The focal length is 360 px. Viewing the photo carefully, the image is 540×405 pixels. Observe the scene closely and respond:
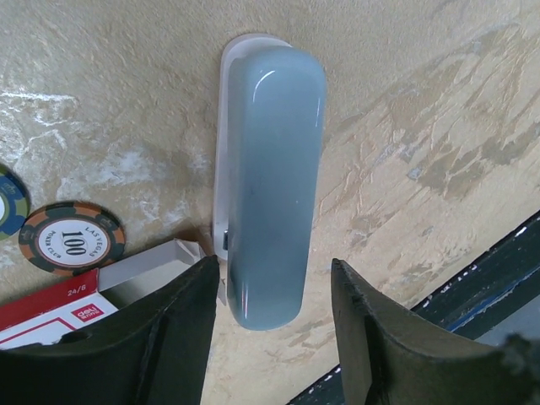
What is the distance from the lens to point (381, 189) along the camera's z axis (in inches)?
7.77

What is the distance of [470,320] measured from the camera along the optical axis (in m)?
0.313

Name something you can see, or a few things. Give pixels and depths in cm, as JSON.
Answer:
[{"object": "pale blue rounded block", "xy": [272, 177], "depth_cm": 11.8}, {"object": "red-and-white staple box", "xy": [18, 315], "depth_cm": 16.3}]

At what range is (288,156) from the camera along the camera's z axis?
0.116 metres

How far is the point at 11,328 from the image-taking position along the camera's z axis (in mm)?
160

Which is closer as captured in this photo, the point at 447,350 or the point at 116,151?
the point at 447,350

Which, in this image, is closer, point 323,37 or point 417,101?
point 323,37

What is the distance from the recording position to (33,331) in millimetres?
164

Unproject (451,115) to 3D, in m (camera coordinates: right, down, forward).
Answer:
(0.094, -0.045, 0.180)

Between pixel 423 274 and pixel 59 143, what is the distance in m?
0.239

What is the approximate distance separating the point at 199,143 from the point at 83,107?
0.142ft

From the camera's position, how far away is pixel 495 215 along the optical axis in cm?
24.3

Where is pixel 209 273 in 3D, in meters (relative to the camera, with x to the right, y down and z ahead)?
(-0.021, 0.025, 0.129)

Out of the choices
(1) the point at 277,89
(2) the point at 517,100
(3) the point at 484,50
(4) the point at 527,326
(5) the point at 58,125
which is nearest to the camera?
(1) the point at 277,89

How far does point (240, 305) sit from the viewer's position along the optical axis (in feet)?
0.447

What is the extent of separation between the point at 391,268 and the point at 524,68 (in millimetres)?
141

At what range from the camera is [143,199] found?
0.161 meters

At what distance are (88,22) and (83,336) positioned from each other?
9.6cm
